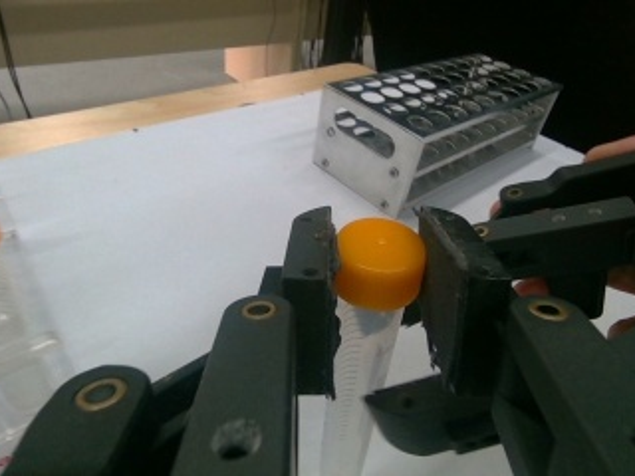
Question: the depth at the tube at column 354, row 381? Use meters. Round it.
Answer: It's 0.11 meters away.

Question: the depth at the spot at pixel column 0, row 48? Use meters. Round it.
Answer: It's 1.20 meters away.

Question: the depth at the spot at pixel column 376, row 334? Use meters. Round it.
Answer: It's 0.10 meters away.

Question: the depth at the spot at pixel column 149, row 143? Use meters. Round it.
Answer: It's 0.38 meters away.

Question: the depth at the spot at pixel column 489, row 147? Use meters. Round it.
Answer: It's 0.40 meters away.

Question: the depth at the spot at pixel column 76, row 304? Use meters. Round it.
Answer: It's 0.24 meters away.

